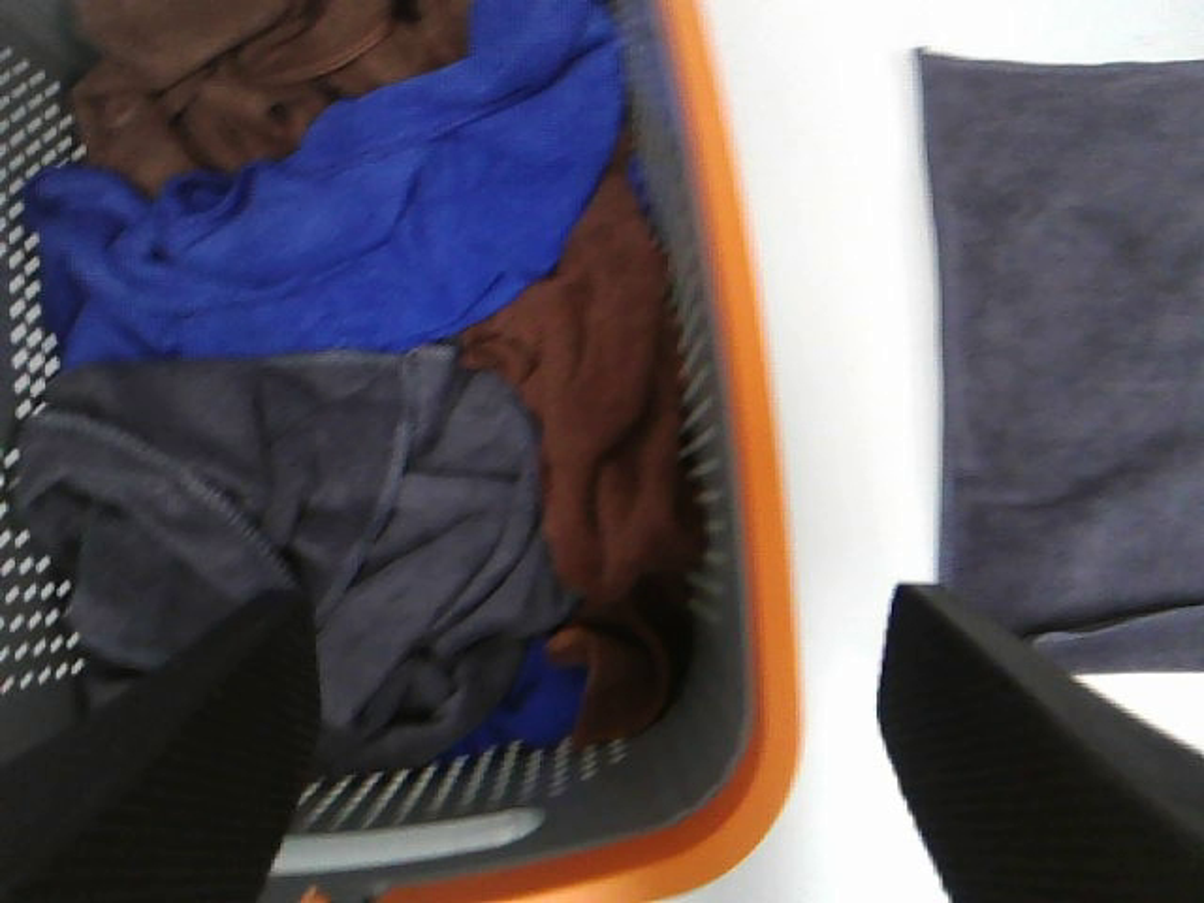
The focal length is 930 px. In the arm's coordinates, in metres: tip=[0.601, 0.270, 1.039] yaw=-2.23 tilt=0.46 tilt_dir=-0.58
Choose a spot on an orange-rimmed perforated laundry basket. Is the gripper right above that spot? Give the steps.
Orange-rimmed perforated laundry basket: at (646, 817)
Going straight down, the gripper lands at: (609, 555)
Gap right in the picture ≈ 0.011 m
Gap up in the picture ≈ -0.065 m
Picture right, in the arm's axes = (cos(yaw), sin(yaw)) = (cos(-2.23), sin(-2.23)) = (-0.612, -0.790)
Picture up, in the arm's axes = (-sin(yaw), cos(yaw)) = (0.790, -0.612)
Move = gap right * picture right + gap up * picture up = 0.011 * (-0.612, -0.790) + (-0.065) * (0.790, -0.612) = (-0.058, 0.031) m
New position = tip + move = (0.601, 0.270) + (-0.058, 0.031) = (0.543, 0.301) m
Distance to move = sqrt((-0.058)^2 + 0.031^2) = 0.066 m
Lined up (within 0.02 m)? 0.066 >= 0.02, so no
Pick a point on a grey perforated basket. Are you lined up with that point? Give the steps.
Grey perforated basket: at (508, 807)
Going straight down, the gripper lands at: (609, 555)
Gap right in the picture ≈ -0.031 m
Gap up in the picture ≈ -0.079 m
Picture right, in the arm's axes = (cos(yaw), sin(yaw)) = (cos(-2.23), sin(-2.23)) = (-0.612, -0.790)
Picture up, in the arm's axes = (-sin(yaw), cos(yaw)) = (0.790, -0.612)
Move = gap right * picture right + gap up * picture up = -0.031 * (-0.612, -0.790) + (-0.079) * (0.790, -0.612) = (-0.043, 0.073) m
New position = tip + move = (0.601, 0.270) + (-0.043, 0.073) = (0.558, 0.343) m
Distance to move = sqrt((-0.043)^2 + 0.073^2) = 0.085 m
Lined up (within 0.02 m)? 0.085 >= 0.02, so no
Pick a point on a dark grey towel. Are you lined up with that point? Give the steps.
Dark grey towel: at (369, 480)
Going straight down, the gripper lands at: (609, 555)
Gap right in the picture ≈ -0.101 m
Gap up in the picture ≈ 0.026 m
Picture right, in the arm's axes = (cos(yaw), sin(yaw)) = (cos(-2.23), sin(-2.23)) = (-0.612, -0.790)
Picture up, in the arm's axes = (-sin(yaw), cos(yaw)) = (0.790, -0.612)
Move = gap right * picture right + gap up * picture up = -0.101 * (-0.612, -0.790) + 0.026 * (0.790, -0.612) = (0.082, 0.064) m
New position = tip + move = (0.601, 0.270) + (0.082, 0.064) = (0.683, 0.334) m
Distance to move = sqrt(0.082^2 + 0.064^2) = 0.104 m
Lined up (within 0.02 m)? 0.104 >= 0.02, so no
